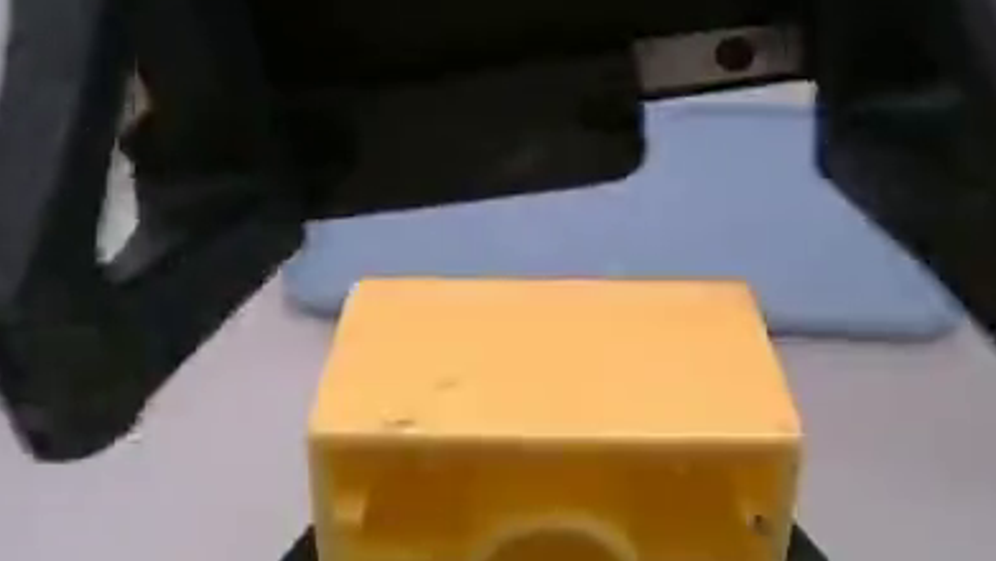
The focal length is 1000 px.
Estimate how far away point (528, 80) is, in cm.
13.9
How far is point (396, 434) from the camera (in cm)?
6.4
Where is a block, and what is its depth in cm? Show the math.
Pixel: (554, 465)
Opposite edges: (317, 534), (788, 534)
Apparent size = 788 - 317 = 471 px
Real size: about 3.2 cm
Distance = focal length * real size / apparent size = 1000 * 3.2 / 471 = 6.8 cm
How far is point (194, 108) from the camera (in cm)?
12.1
